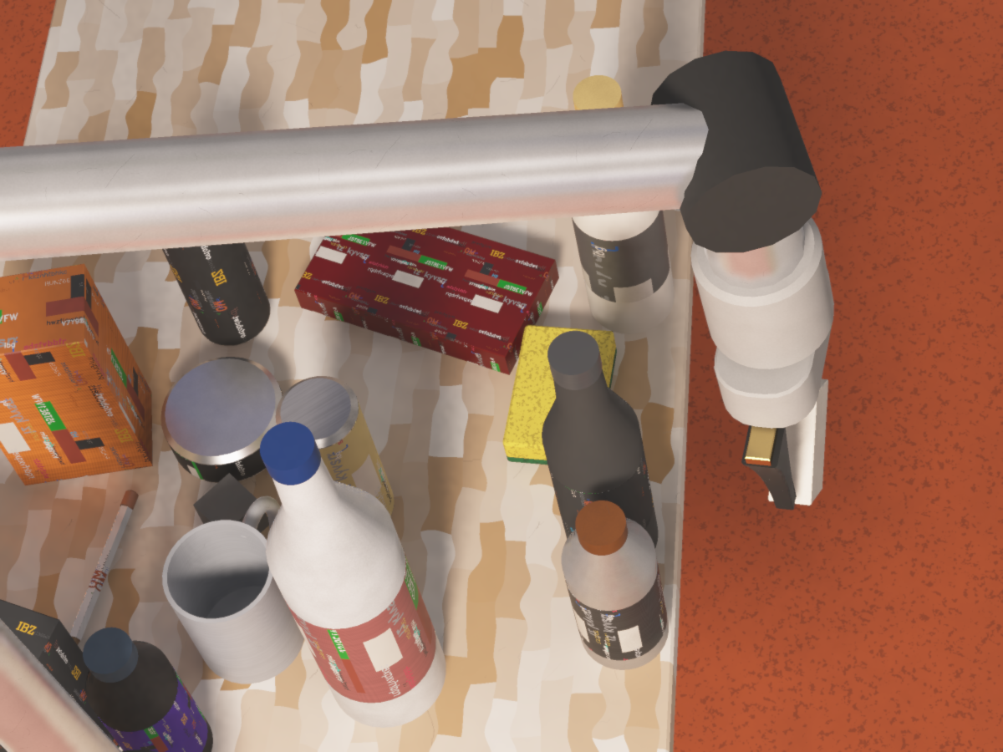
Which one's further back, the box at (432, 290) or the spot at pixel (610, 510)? The box at (432, 290)
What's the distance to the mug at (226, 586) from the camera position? 5.1 feet
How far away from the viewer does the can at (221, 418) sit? 5.2 feet
